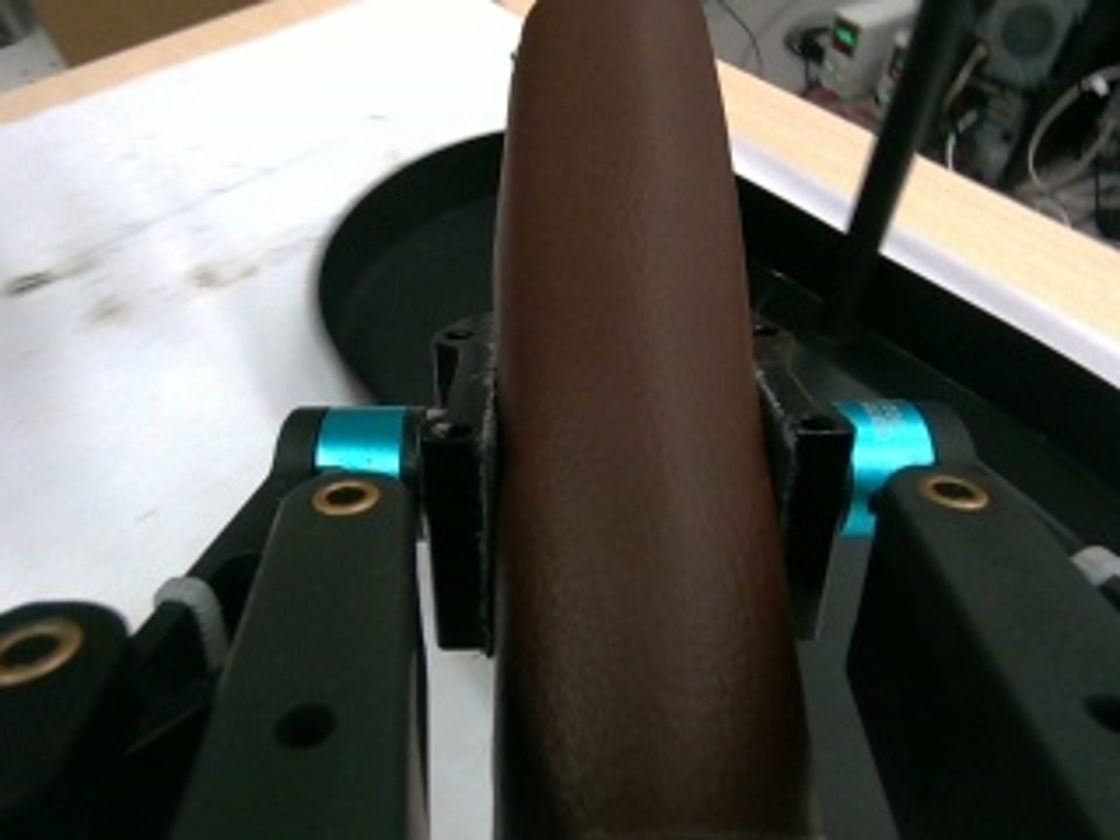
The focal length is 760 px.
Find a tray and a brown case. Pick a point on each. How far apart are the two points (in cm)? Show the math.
Tray: at (383, 264), depth ≈ 29.4 cm
Brown case: at (628, 456), depth ≈ 8.6 cm
Gap in the image plane ≈ 9.6 cm
Depth gap = 29.4 - 8.6 = 20.8 cm
Total distance = √(gap in the image plane² + depth gap²) = √(9.6² + 20.8²) = 22.9 cm
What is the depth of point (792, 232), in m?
0.262
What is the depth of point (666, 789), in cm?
7.2
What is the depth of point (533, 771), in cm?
7.5
